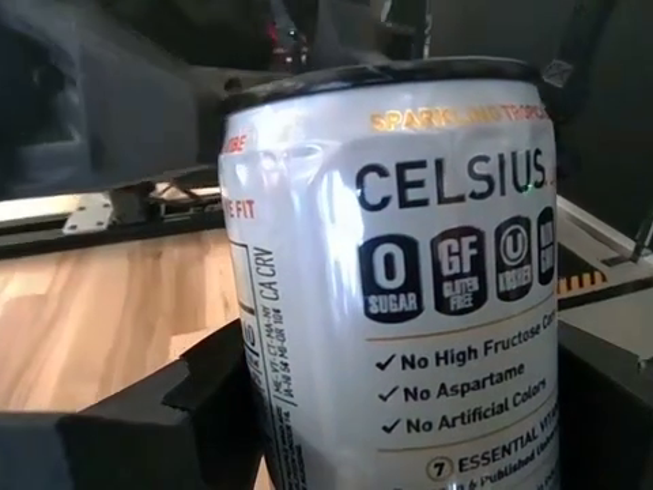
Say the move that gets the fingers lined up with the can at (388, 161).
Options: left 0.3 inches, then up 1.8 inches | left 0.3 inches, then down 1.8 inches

left 0.3 inches, then up 1.8 inches

